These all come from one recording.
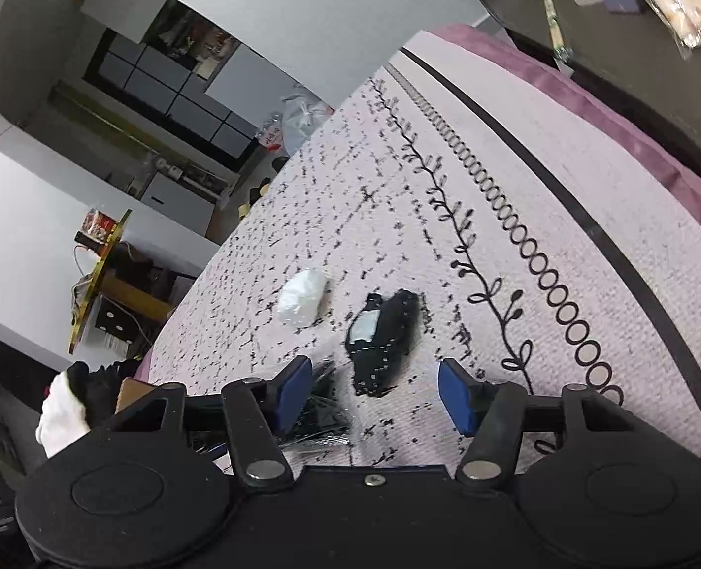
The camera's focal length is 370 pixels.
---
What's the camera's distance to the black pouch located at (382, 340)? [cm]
20.4

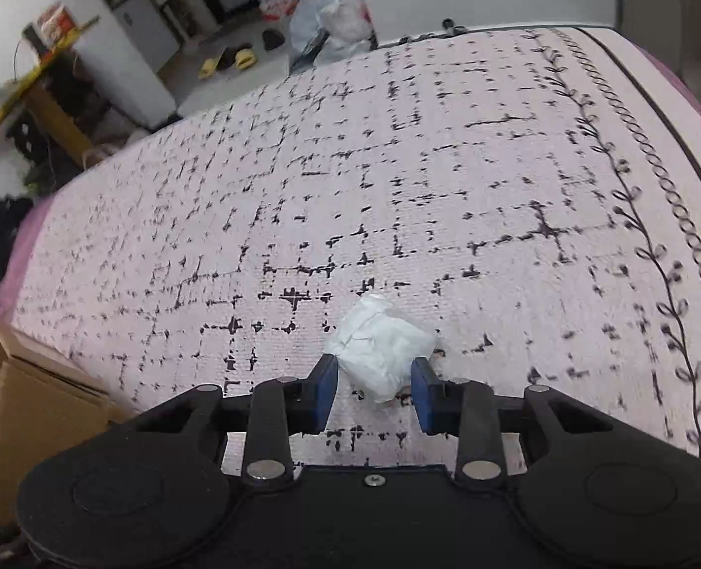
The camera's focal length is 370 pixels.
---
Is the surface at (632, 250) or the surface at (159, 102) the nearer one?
surface at (632, 250)

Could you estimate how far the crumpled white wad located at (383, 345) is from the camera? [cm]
14.4

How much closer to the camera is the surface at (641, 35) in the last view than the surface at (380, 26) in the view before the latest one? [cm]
44.2

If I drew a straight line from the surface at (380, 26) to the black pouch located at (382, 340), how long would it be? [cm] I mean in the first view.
134.5

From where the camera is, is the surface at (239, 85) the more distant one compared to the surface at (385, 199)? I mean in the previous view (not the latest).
Yes

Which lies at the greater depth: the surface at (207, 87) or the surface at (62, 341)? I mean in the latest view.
surface at (207, 87)

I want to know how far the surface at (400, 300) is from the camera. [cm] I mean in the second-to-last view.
21.3

